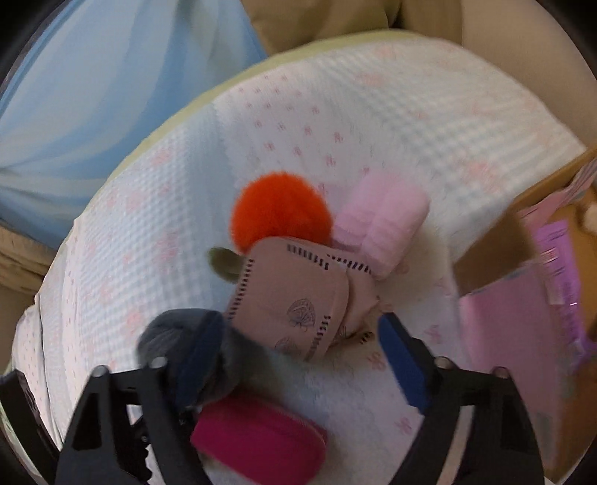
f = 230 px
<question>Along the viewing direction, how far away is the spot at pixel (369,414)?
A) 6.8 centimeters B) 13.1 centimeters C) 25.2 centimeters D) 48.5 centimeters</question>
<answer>B</answer>
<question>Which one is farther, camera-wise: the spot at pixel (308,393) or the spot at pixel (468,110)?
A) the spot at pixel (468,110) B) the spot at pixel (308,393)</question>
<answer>A</answer>
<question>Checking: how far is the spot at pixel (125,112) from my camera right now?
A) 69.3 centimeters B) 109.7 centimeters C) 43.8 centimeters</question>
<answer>C</answer>
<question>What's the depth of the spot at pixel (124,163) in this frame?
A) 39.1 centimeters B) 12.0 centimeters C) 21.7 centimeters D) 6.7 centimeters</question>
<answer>A</answer>
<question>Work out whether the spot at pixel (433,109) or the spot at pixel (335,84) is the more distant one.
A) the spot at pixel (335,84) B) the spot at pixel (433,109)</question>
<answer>A</answer>
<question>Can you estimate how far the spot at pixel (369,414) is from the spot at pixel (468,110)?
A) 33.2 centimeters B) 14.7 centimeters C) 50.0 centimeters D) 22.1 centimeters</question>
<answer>A</answer>
